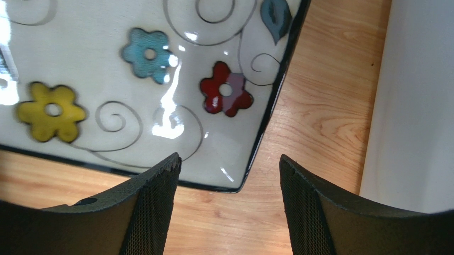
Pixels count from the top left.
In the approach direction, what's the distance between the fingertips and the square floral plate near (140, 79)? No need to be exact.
5 centimeters or so.
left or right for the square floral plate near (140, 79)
Left, judging by the image.
